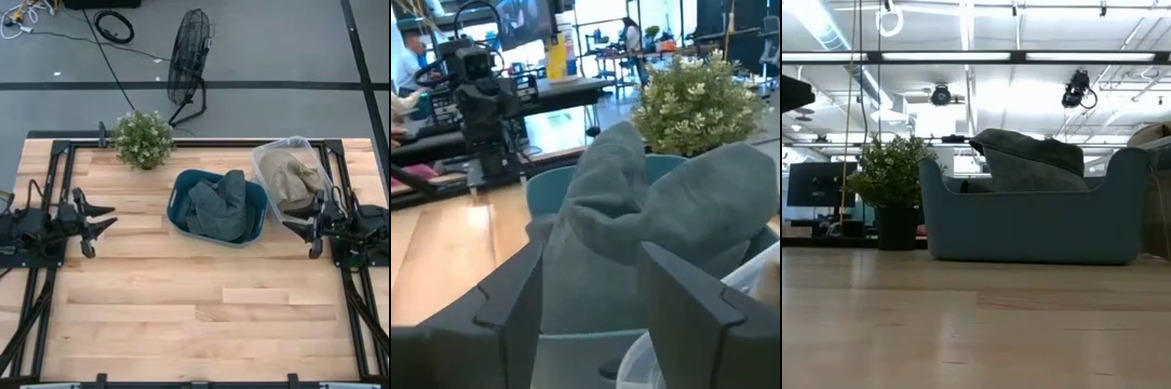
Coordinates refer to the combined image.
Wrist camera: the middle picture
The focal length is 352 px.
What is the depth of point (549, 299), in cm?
26.9
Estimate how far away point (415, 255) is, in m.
0.527
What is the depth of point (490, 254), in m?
0.497
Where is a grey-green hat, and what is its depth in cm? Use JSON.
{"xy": [650, 205], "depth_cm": 23.9}
